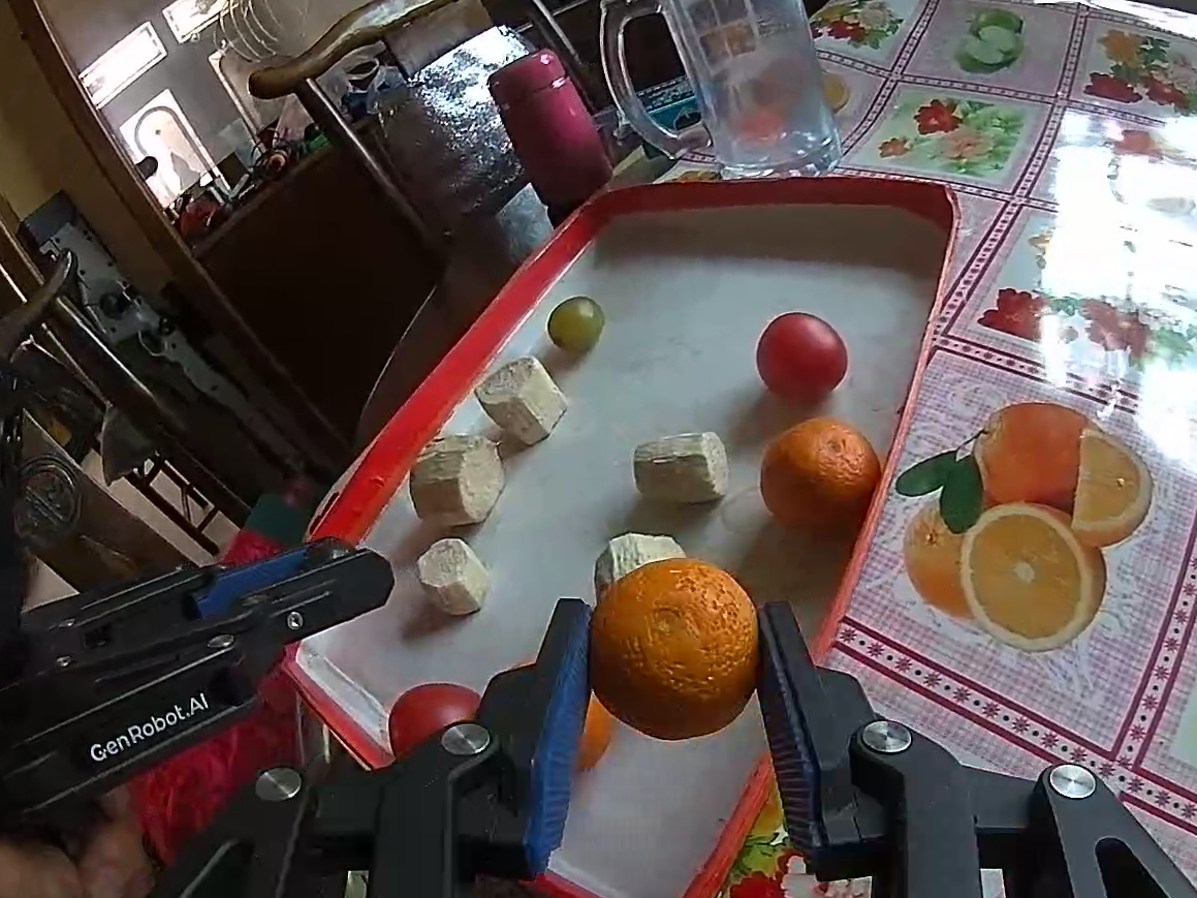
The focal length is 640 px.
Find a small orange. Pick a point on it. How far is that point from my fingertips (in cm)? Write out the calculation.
Where the fingertips would meet: at (675, 629), depth ≈ 12.9 cm
Small orange: at (821, 467), depth ≈ 17.6 cm
Forward = object depth - fingertip depth = 17.6 - 12.9 = 4.7 cm
Right of the fingertips ≈ 4.2 cm
Down from the fingertips ≈ -3.3 cm
Total distance = sqrt(forward^2 + right^2 + down^2) = sqrt(4.7^2 + 4.2^2 + (-3.3)^2) = 7.1 cm
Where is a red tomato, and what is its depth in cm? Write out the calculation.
Pixel: (798, 351)
Edges: (768, 325), (831, 389)
Size in pixels = sqrt((831 - 768)^2 + (389 - 325)^2) = 90 px
Actual size ≈ 3.2 cm
Depth = focal length * actual size / size in pixels = 640 * 3.2 / 90 = 22.8 cm
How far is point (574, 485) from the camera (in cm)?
24.7
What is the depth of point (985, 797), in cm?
6.9
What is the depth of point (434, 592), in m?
0.211
